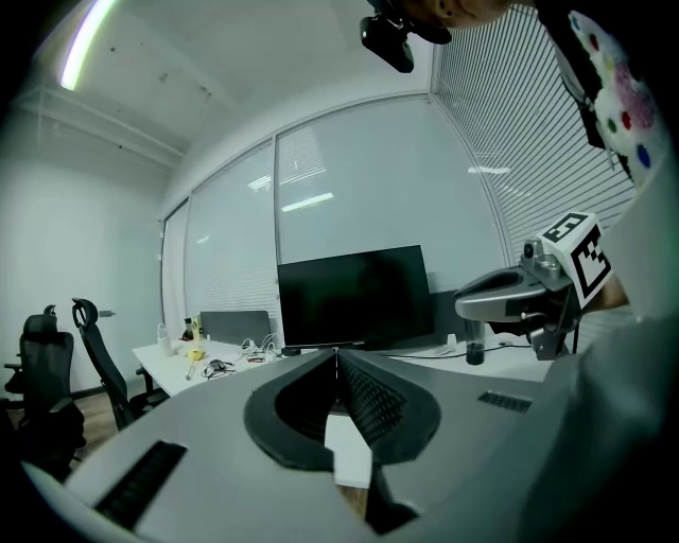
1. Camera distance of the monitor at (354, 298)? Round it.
about 61 cm
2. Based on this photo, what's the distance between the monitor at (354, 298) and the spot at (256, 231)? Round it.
about 85 cm
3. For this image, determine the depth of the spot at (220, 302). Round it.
about 110 cm
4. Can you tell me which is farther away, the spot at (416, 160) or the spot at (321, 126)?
the spot at (321, 126)
